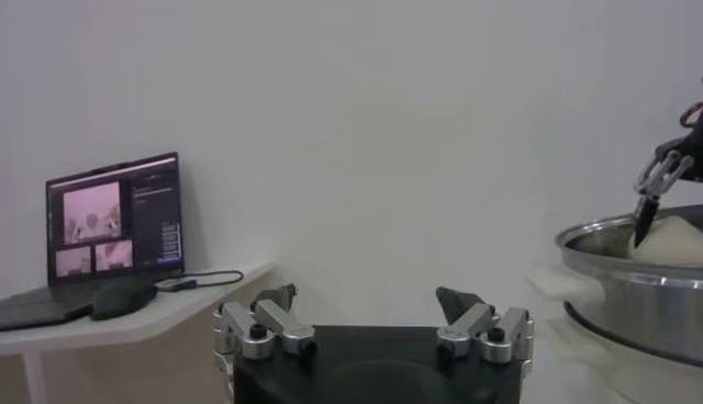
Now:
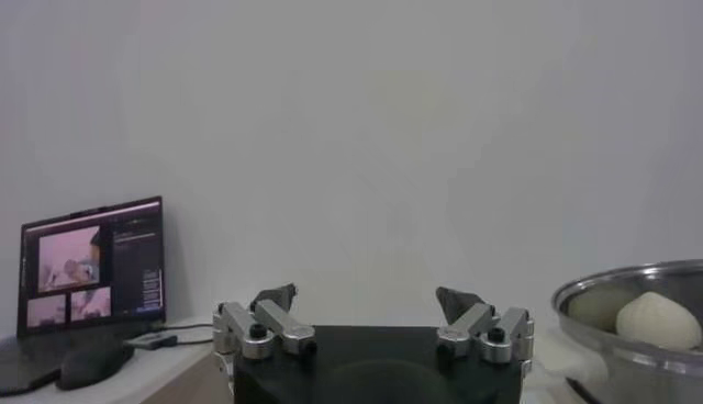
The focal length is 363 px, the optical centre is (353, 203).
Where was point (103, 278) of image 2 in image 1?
[124, 231]
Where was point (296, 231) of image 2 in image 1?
[308, 185]
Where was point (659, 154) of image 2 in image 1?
[676, 104]
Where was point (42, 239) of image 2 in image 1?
[66, 195]
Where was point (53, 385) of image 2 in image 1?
[87, 317]
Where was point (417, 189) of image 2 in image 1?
[428, 143]
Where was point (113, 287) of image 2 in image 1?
[134, 239]
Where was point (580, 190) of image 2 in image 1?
[592, 143]
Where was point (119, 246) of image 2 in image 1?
[138, 201]
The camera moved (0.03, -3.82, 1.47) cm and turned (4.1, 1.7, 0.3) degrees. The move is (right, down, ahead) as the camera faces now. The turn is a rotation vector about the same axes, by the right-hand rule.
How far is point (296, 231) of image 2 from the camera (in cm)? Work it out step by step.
Match in image 1: (308, 185)
Lens distortion: small
Corrected for the turn = (308, 185) rotated by (-4.1, -1.7, -0.3) degrees = (297, 211)
Disparity in y = 211 - 231 = -20 px
Pixels from centre = 211 - 203 = 8 px
Depth = (focal length * move down - pixels from centre * move ahead) / disparity = (363 * (-3.82) - 8 * 1.47) / (-20) = (-1386.66 - 11.76) / (-20) = -1398.42 / (-20) = 69.9 cm
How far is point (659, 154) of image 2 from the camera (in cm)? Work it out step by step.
Match in image 1: (676, 104)
Lens distortion: small
Corrected for the turn = (676, 104) rotated by (-4.1, -1.7, -0.3) degrees = (652, 132)
Disparity in y = 132 - 154 = -22 px
Pixels from centre = 132 - 203 = -71 px
Depth = (focal length * move down - pixels from centre * move ahead) / disparity = (363 * (-3.82) - (-71) * 1.47) / (-22) = (-1386.66 - (-104.37)) / (-22) = -1282.29 / (-22) = 58.3 cm
